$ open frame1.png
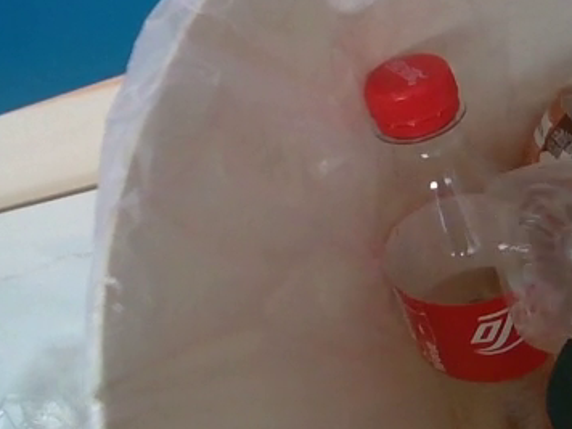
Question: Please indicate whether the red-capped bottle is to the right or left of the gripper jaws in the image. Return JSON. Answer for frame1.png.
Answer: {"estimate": "right"}

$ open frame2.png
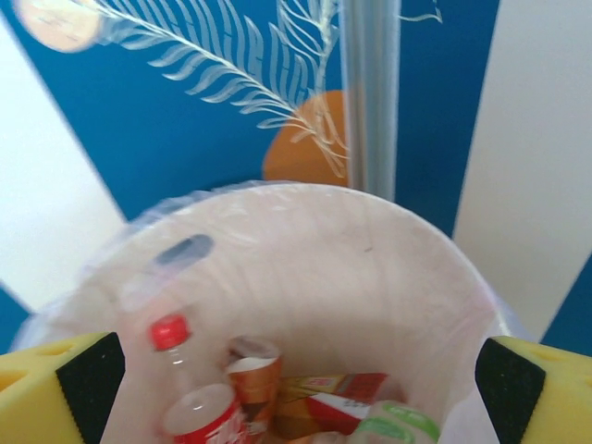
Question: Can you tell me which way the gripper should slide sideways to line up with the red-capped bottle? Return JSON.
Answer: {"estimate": "left"}

